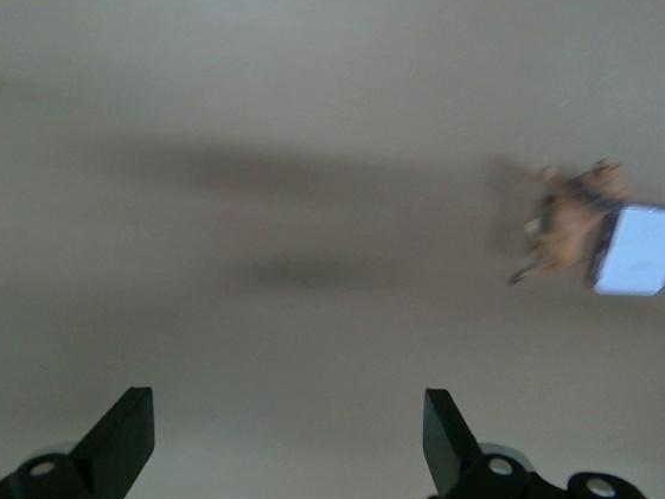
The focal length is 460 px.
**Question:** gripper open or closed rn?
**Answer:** Open, jaws wide apart

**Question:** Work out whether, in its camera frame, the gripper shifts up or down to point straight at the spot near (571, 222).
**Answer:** Up

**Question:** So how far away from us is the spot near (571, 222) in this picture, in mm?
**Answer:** 371 mm

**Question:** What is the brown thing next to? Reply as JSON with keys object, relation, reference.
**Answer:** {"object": "brown animal-like figure", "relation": "next to", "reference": "pale blue-white item with dark edges"}

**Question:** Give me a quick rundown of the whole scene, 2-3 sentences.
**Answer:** Mostly bare, pale grey surface with soft shadows across it. Near the right edge there's a blurry brown animal-like figure and a pale blue-white item with dark edges, partly cut off by the frame. Two black gripper fingers show at the bottom.

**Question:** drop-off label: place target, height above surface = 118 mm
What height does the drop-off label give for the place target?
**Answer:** The label gives a height of 118 mm.

